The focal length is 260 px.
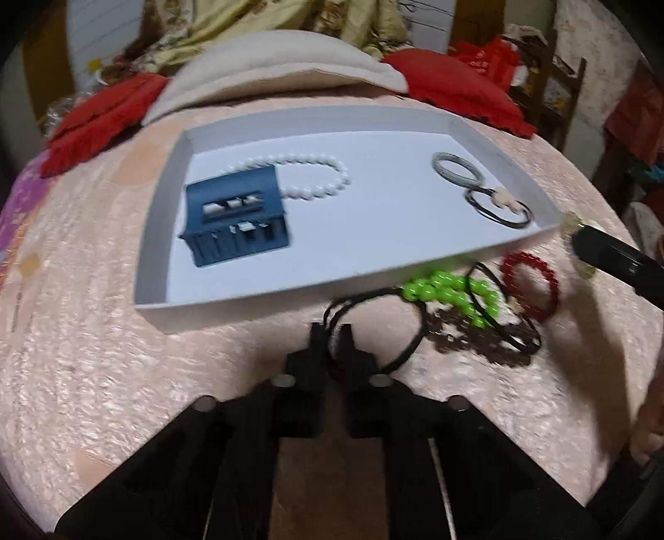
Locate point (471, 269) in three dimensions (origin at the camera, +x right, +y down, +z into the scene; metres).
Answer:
(0.094, -0.002, 0.151)

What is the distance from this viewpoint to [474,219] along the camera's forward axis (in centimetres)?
18.8

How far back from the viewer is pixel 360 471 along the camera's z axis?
0.294ft

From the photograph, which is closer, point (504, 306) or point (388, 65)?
point (504, 306)

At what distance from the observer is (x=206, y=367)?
0.114 m

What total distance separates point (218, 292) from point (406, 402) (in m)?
0.116

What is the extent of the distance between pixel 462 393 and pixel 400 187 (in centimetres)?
16.4

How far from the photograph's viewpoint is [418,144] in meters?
0.258

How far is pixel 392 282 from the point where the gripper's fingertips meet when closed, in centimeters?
4.6

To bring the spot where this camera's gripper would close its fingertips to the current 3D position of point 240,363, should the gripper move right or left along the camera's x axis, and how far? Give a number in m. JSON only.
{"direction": "left", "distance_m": 0.044}

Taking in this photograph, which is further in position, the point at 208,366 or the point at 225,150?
the point at 225,150

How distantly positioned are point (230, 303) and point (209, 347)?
0.034m

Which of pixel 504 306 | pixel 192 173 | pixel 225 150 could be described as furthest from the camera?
pixel 225 150

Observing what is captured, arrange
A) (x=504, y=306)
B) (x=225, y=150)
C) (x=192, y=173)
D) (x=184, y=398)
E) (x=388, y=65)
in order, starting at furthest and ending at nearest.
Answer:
1. (x=388, y=65)
2. (x=225, y=150)
3. (x=192, y=173)
4. (x=504, y=306)
5. (x=184, y=398)

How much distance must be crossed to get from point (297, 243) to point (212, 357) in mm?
86

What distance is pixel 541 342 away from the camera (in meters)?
0.127

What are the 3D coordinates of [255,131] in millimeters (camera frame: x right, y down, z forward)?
(-77, -150, 233)

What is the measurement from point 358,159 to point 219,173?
0.130 m

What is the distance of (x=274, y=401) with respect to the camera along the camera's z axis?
0.069m

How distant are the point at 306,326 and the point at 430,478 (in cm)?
9.8

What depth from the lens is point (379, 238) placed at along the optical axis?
0.167 metres

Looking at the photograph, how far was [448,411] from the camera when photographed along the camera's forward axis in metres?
0.062

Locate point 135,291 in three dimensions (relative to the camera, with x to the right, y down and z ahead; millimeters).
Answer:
(-95, 9, 100)

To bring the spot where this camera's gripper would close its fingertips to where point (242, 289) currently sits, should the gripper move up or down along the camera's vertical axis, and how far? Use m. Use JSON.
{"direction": "up", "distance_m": 0.025}

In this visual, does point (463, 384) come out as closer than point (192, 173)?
Yes

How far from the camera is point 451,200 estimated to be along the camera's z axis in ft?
0.652

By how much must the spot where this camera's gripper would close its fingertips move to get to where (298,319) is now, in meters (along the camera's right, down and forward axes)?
(-0.016, -0.010, 0.002)
